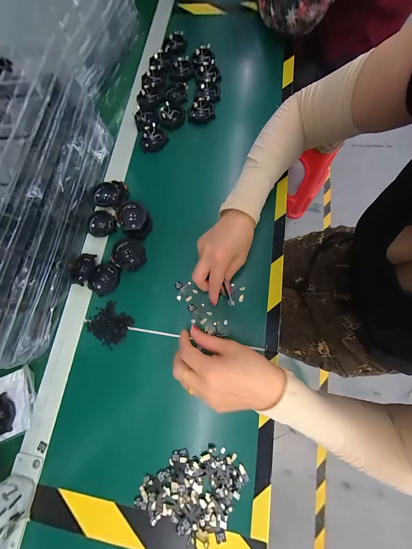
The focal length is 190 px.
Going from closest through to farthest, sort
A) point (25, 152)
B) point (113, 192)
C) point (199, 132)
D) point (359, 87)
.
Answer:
point (359, 87)
point (25, 152)
point (113, 192)
point (199, 132)

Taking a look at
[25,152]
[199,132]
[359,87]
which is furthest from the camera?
[199,132]

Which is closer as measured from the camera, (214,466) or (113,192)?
(214,466)

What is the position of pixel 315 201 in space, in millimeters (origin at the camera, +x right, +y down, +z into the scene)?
(660, -439, 1137)

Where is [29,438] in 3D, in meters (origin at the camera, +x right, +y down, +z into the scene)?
(-0.250, 0.232, 0.266)

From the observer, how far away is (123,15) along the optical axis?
43.4 cm

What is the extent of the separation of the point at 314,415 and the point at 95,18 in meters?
0.871

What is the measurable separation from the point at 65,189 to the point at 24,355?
25.3 centimetres

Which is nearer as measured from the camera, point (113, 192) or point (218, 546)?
point (218, 546)

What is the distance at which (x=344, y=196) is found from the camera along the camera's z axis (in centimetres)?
117.2

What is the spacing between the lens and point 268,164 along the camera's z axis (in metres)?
0.263

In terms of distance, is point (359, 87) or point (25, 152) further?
point (25, 152)

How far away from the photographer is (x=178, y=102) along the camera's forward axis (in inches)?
15.80

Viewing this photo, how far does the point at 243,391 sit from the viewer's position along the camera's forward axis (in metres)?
0.191

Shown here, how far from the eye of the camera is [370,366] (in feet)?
1.270

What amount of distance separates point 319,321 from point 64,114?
58.6 centimetres

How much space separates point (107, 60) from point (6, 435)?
0.776 metres

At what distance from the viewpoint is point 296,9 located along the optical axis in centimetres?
36.3

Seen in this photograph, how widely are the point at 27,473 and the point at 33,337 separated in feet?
0.584

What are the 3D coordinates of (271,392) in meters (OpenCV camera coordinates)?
(0.067, 0.120, 0.191)

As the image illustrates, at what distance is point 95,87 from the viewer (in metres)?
0.433

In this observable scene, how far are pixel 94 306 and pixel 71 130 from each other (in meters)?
0.286

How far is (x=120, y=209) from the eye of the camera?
316 mm
